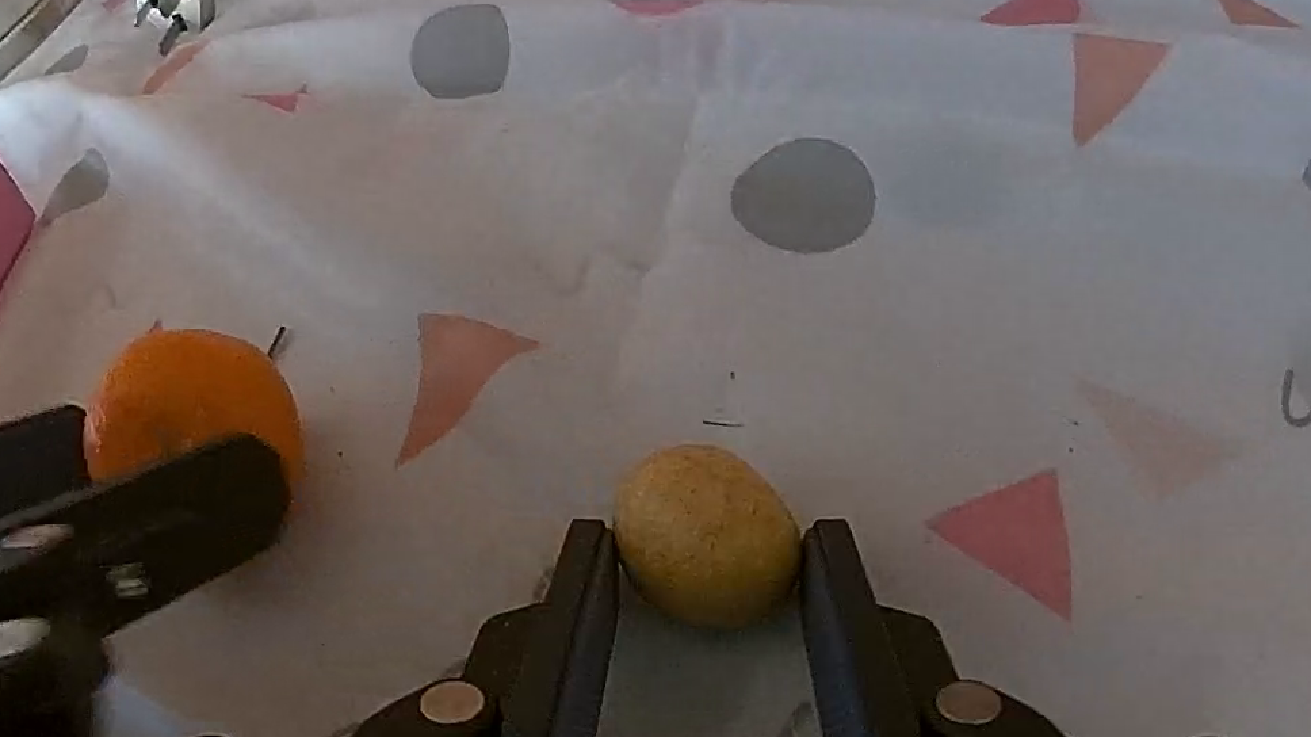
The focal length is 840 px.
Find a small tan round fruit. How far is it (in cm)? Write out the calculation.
Location: (706, 534)
Opposite edges: (650, 455), (759, 618)
Size in the image = √((759 − 650)² + (618 − 455)²) = 196 px
True size ≈ 2.8 cm
Distance = focal length × true size ÷ size in the image = 840 × 2.8 ÷ 196 = 12.0 cm
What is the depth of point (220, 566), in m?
0.10
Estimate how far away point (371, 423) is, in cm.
14.7
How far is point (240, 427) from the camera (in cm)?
12.0
